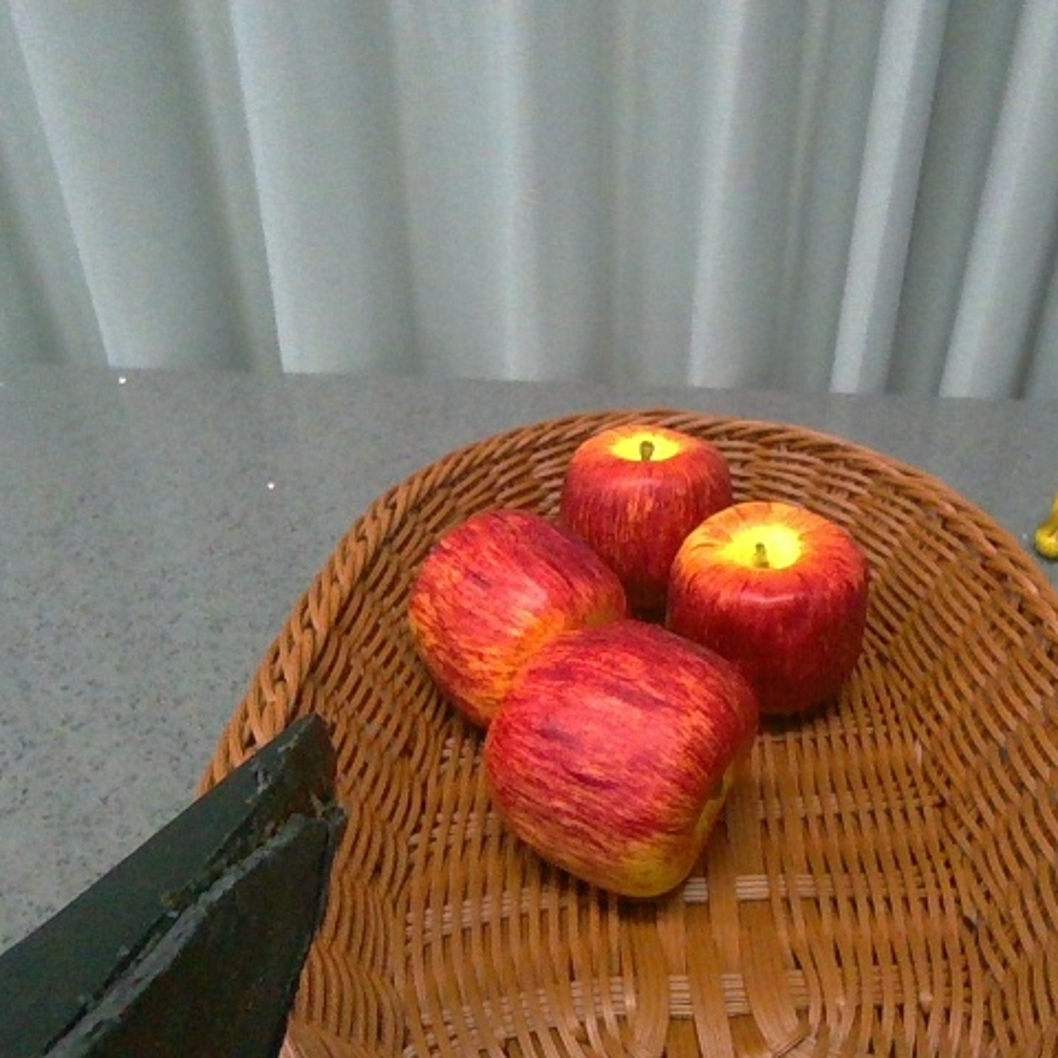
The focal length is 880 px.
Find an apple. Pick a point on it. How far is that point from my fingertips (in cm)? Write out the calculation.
Where the fingertips would meet: pixel (687, 727), depth ≈ 10.2 cm
Apple: pixel (618, 743), depth ≈ 21.6 cm
Forward = object depth - fingertip depth = 21.6 - 10.2 = 11.4 cm
Right of the fingertips ≈ -0.7 cm
Down from the fingertips ≈ 2.8 cm
Total distance = sqrt(forward^2 + right^2 + down^2) = sqrt(11.4^2 + (-0.7)^2 + 2.8^2) = 11.8 cm
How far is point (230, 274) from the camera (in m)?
0.644
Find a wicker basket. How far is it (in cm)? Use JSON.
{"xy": [887, 902], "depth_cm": 24.7}
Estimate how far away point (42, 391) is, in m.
0.602
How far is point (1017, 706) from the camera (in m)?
0.263
